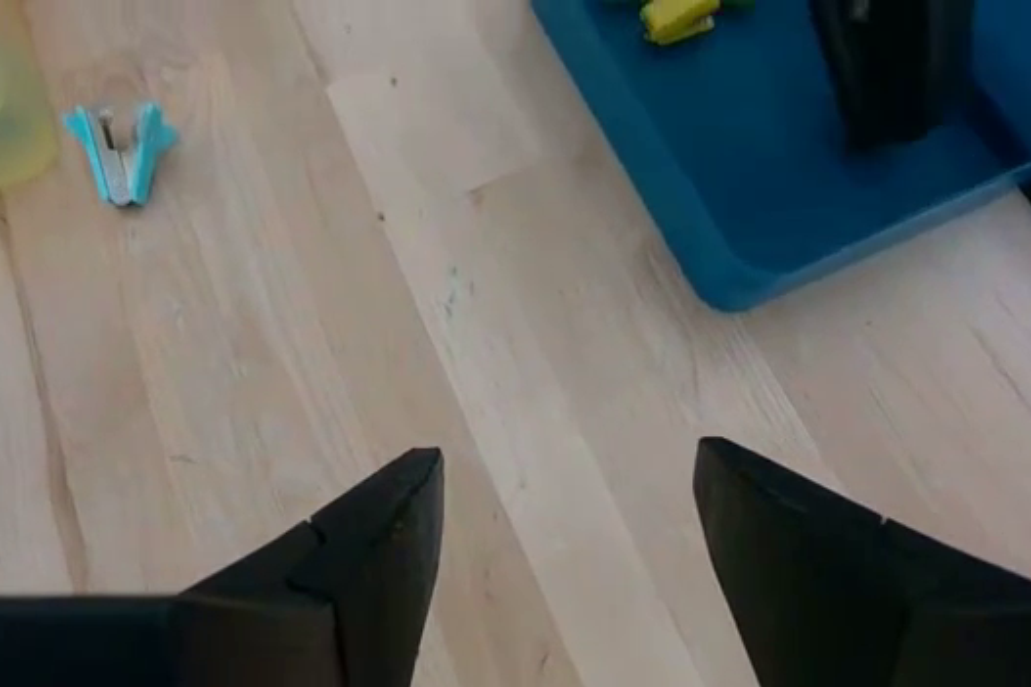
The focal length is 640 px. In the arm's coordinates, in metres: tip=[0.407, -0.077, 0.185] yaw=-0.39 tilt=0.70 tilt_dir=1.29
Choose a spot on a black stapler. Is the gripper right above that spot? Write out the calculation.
Black stapler: at (893, 42)
Going straight down, the gripper lands at: (569, 533)
Offset right in the image ≈ 0.155 m
Offset up in the image ≈ 0.211 m
Image right, in the arm's axes = (cos(yaw), sin(yaw)) = (cos(-0.39), sin(-0.39)) = (0.925, -0.380)
Image up, in the arm's axes = (-sin(yaw), cos(yaw)) = (0.380, 0.925)
Move = offset right * image right + offset up * image up = 0.155 * (0.925, -0.380) + 0.211 * (0.380, 0.925) = (0.224, 0.136) m
Target = tip + move = (0.407, -0.077) + (0.224, 0.136) = (0.631, 0.059) m
Distance to move = sqrt(0.224^2 + 0.136^2) = 0.262 m
Lined up (within 0.02 m)? 0.262 >= 0.02, so no
